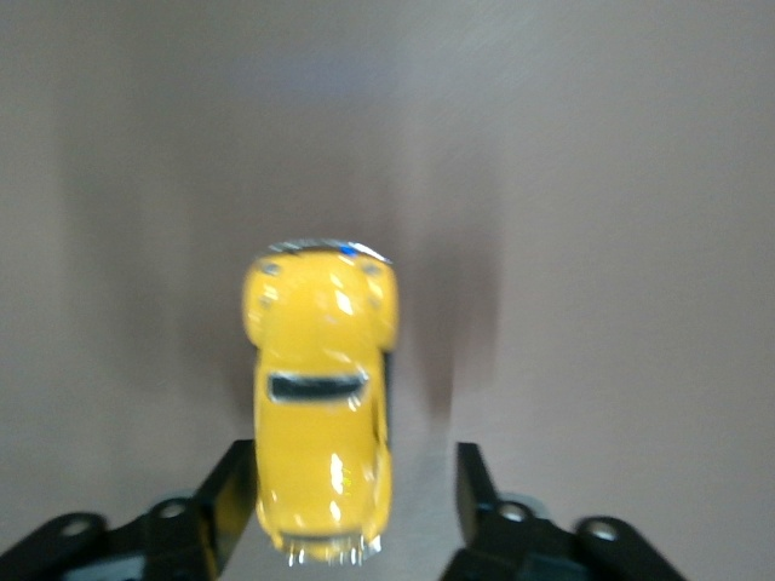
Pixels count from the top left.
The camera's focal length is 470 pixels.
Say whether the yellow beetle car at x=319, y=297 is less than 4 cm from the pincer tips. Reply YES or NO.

NO

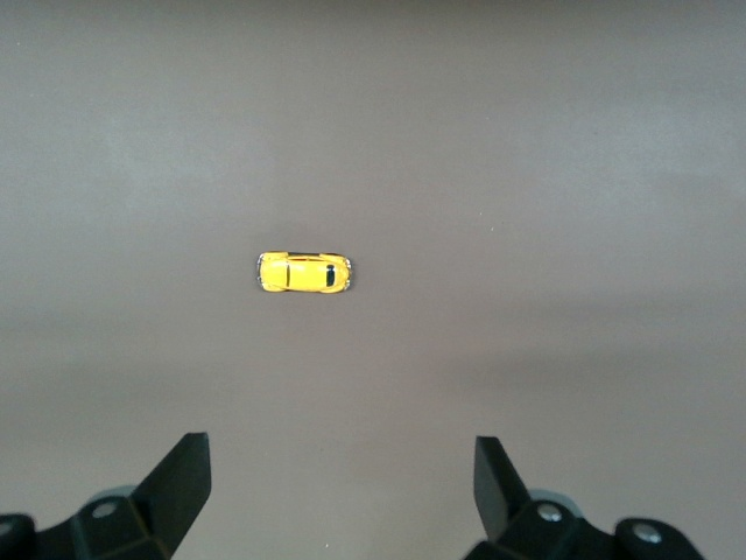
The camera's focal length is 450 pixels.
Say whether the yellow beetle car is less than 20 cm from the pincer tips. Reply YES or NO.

NO

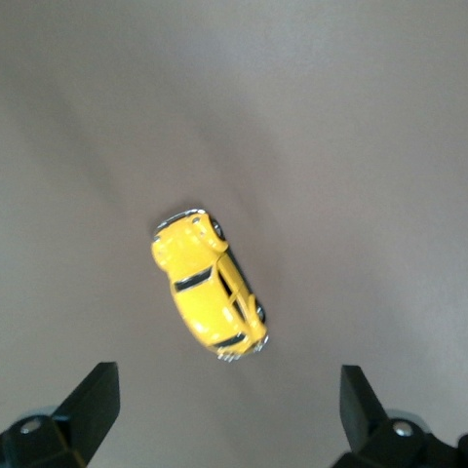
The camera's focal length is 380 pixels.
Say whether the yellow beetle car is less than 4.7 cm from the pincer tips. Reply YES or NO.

NO

